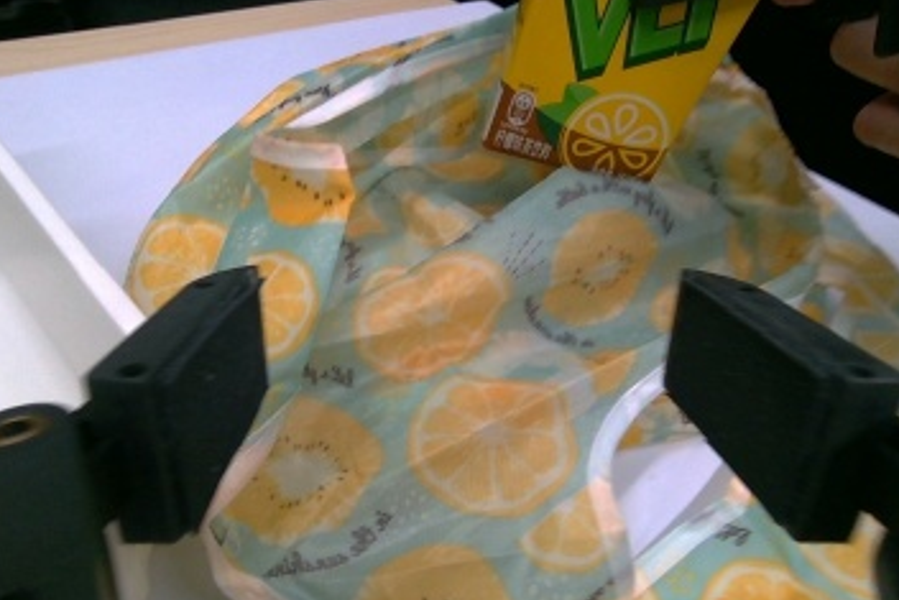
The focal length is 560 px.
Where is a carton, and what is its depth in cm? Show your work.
Position in the image: (611, 82)
Endpoints: (508, 54), (702, 88)
Size in pixels = √((702 - 508)² + (88 - 54)²) = 197 px
Actual size ≈ 6.6 cm
Depth = focal length × actual size / size in pixels = 560 × 6.6 / 197 = 18.8 cm
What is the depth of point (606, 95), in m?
0.189
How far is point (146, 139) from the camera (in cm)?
28.2
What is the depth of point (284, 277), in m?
0.152
